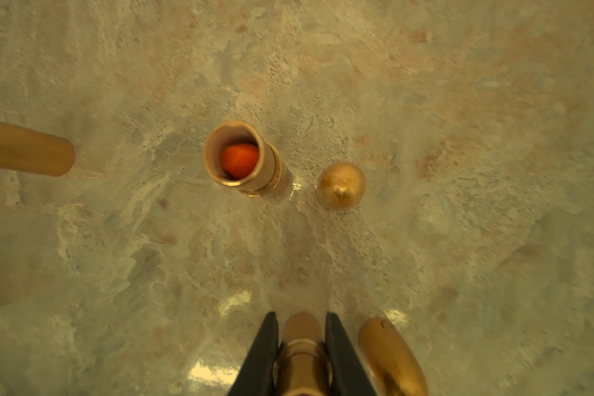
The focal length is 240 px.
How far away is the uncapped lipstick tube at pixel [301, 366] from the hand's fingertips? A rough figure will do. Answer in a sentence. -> The Euclidean distance from the gripper fingertips to the uncapped lipstick tube at pixel [301, 366] is 22 millimeters.
